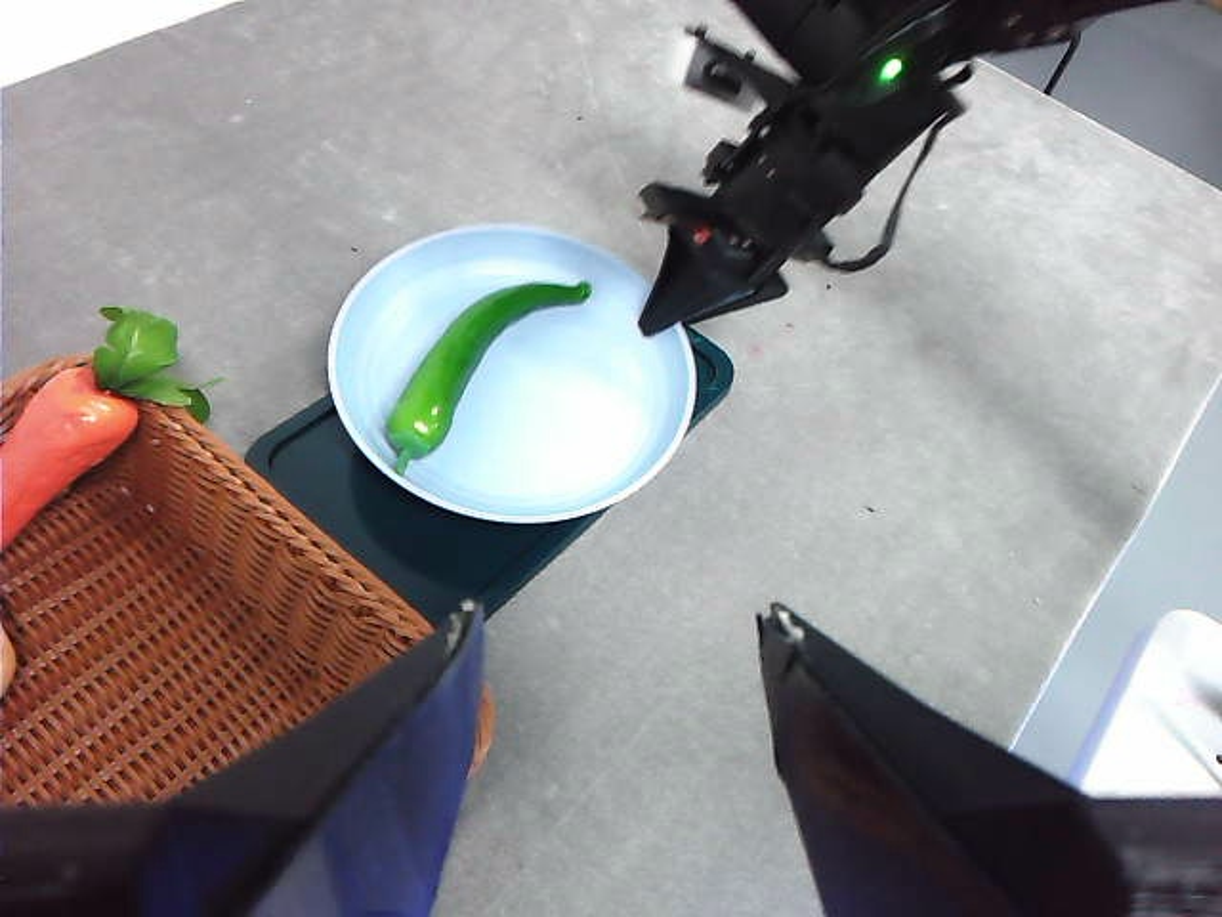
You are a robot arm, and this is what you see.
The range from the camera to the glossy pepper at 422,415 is forty-six centimetres.
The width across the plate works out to twenty-one centimetres.
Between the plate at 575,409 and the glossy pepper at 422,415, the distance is ten centimetres.
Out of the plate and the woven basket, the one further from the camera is the plate.
